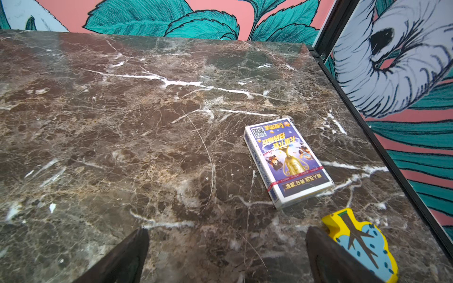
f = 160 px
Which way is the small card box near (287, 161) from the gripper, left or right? right
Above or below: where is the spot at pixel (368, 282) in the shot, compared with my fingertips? below
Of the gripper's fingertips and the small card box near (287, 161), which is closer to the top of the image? the small card box near (287, 161)
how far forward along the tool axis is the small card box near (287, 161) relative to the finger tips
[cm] around 7.9 centimetres
